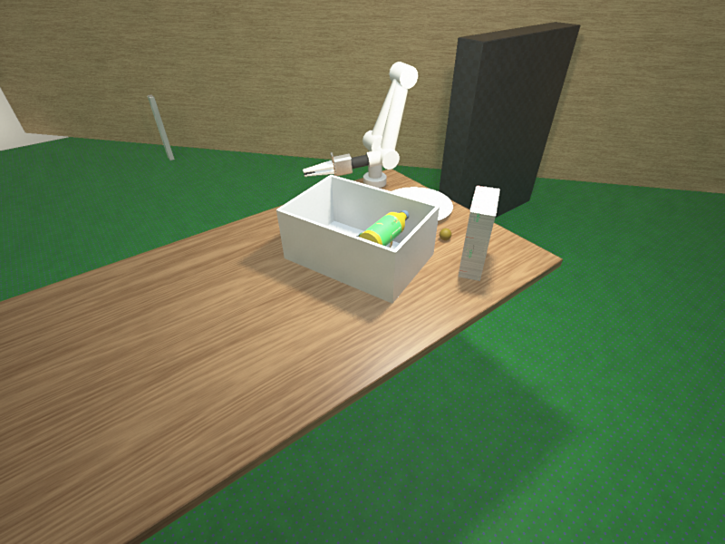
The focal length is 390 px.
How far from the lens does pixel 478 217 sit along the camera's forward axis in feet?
3.282

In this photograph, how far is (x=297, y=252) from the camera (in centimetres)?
115.8

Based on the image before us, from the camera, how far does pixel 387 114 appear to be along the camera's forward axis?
141.6 centimetres

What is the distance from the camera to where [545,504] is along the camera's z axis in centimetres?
139.2

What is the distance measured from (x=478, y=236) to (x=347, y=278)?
36.8cm

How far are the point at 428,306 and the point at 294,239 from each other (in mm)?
420

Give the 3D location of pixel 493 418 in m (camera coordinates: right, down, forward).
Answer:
(0.548, 0.612, 1.649)

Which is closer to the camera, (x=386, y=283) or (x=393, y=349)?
(x=393, y=349)

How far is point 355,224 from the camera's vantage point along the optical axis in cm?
132.4

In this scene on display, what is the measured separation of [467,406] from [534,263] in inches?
31.25

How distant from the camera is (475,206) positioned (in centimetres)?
102.0

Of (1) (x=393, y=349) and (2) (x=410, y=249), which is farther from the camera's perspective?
(2) (x=410, y=249)

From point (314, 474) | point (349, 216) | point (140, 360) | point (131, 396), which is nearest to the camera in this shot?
point (131, 396)

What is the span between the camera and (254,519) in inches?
53.63

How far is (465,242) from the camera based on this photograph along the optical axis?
3.473 feet

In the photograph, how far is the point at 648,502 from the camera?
1.394 m

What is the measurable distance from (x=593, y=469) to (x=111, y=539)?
1.563 metres

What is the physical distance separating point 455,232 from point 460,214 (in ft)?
0.402

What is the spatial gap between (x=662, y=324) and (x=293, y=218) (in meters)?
2.047

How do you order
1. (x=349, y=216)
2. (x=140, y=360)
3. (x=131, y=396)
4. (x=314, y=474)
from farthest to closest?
(x=314, y=474) → (x=349, y=216) → (x=140, y=360) → (x=131, y=396)

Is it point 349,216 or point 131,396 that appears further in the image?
point 349,216

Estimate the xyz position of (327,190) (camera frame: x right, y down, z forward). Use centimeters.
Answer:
(-11.3, -26.2, 127.5)

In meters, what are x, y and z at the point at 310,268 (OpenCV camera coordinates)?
(-0.154, -0.009, 1.168)
